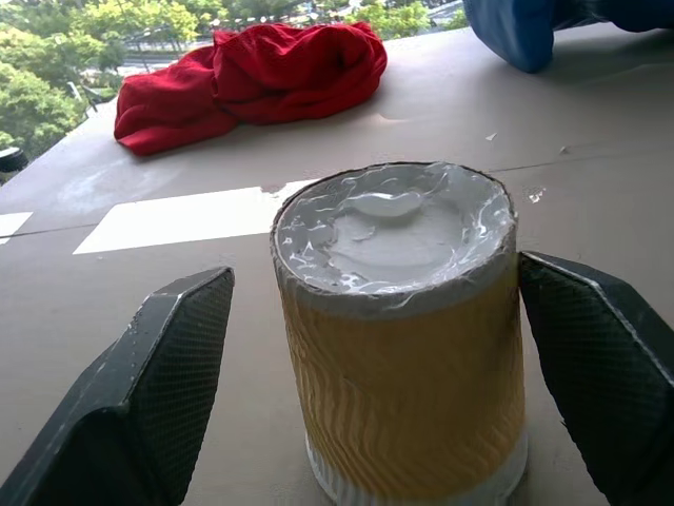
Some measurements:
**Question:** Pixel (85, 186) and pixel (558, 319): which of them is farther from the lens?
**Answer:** pixel (85, 186)

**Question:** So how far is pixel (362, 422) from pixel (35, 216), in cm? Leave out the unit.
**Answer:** 35.5

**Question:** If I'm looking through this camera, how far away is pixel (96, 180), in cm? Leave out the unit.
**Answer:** 37.4

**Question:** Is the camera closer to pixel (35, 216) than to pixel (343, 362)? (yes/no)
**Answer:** no

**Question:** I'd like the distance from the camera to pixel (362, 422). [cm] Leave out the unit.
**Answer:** 8.8

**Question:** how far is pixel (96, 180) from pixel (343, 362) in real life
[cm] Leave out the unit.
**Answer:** 37.5

